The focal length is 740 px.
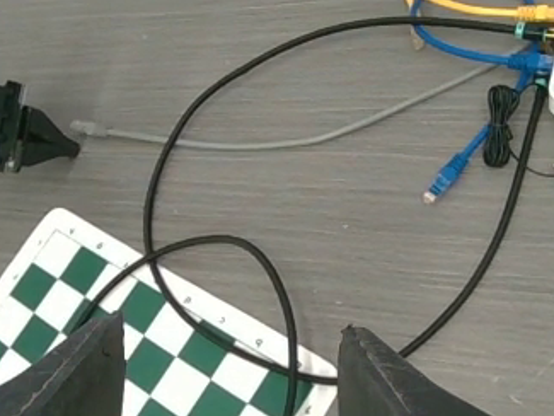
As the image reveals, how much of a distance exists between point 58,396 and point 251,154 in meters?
0.562

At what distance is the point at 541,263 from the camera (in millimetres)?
532

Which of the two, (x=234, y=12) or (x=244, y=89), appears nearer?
(x=244, y=89)

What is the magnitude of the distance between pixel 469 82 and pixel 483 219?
125mm

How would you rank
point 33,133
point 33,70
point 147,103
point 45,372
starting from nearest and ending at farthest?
point 45,372 < point 33,133 < point 147,103 < point 33,70

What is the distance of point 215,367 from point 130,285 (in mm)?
114

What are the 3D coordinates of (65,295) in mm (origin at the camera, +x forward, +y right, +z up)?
(644, -189, -79)

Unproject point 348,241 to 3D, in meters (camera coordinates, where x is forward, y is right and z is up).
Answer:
(0.586, 0.055, -0.027)

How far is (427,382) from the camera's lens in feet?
0.344

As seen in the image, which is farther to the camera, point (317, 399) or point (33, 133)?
point (33, 133)

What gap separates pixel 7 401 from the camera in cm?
9.6

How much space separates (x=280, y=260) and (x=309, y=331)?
67 millimetres

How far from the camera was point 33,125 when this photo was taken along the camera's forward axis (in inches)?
25.47

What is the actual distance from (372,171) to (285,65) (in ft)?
0.480

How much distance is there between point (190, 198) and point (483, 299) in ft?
0.873

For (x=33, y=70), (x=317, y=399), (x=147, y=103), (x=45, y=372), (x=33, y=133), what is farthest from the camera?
(x=33, y=70)

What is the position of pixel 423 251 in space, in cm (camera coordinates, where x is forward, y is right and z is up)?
(56.3, 11.0, -3.4)

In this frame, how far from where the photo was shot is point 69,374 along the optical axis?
10.6 centimetres

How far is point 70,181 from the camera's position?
706mm

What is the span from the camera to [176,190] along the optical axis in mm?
663

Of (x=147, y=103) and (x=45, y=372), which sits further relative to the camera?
(x=147, y=103)

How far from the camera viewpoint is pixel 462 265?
548mm

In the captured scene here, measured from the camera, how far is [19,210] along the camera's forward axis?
71.1 cm
